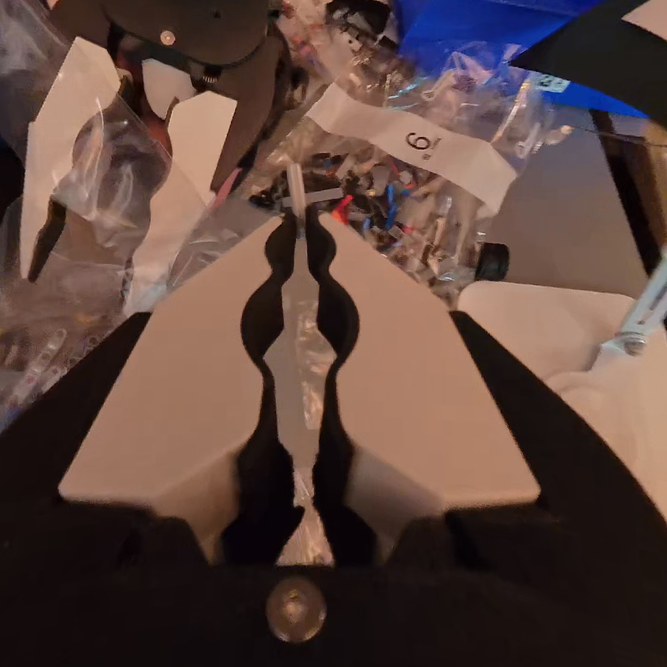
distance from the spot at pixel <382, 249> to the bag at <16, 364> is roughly 26.6 cm
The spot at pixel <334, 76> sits 43.2 cm from the camera.
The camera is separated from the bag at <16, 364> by 31.8 cm.
